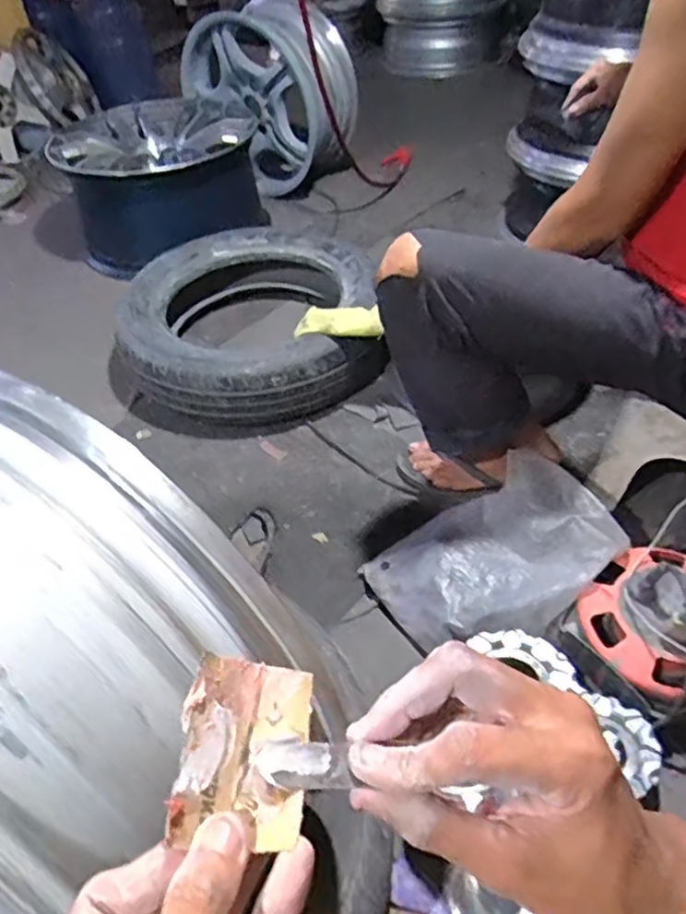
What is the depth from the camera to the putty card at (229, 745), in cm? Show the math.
Edge pixels: (271, 666), (253, 853)
Physical size across the line of sight ≈ 7.3 cm
Size in the image = √((271 − 253)² + (853 − 666)²) = 188 px
Focal length ≈ 670 px
Depth = focal length × physical size / size in the image = 670 × 7.3 / 188 = 26.0 cm
